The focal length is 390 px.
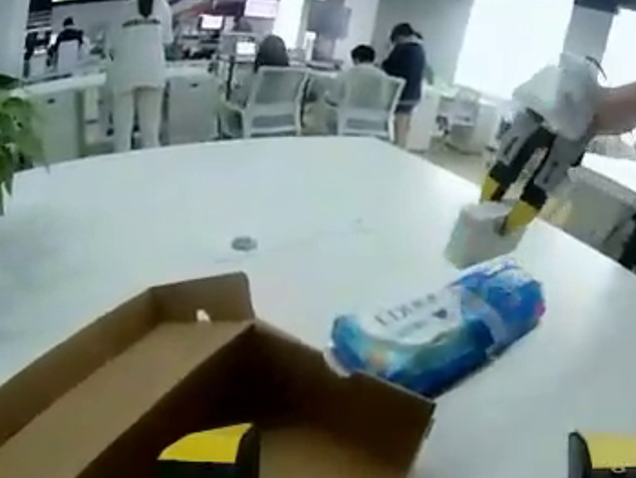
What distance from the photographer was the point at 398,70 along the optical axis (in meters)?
3.078

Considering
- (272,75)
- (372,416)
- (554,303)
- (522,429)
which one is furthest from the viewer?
(272,75)

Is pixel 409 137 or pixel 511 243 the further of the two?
pixel 409 137

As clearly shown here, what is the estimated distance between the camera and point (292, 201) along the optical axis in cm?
73.7

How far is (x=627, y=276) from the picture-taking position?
62.1 centimetres

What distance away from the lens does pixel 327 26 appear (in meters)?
3.592

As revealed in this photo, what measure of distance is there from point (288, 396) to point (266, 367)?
3.1cm

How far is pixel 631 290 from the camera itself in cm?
56.6

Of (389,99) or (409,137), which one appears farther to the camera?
(409,137)

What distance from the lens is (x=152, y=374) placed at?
0.856ft

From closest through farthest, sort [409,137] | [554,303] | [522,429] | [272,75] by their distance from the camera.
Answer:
[522,429] < [554,303] < [272,75] < [409,137]

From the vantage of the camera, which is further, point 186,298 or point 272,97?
point 272,97

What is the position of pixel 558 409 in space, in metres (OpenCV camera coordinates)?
(0.250, 0.183, 0.323)

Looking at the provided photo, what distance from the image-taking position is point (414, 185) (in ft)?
3.000

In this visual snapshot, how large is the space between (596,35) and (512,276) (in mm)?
5299

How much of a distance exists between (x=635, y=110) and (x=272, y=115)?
2.821m

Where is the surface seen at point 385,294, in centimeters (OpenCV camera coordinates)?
(8.7, 7.2, 49.4)

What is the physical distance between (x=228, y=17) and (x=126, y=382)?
353.1 cm

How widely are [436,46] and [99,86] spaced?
5075mm

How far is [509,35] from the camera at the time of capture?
4.597 meters

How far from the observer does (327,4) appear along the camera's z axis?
349.0cm

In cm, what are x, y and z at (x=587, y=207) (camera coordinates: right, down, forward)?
(160.1, -22.8, 191.3)

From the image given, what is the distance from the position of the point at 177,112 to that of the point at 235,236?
104.79 inches
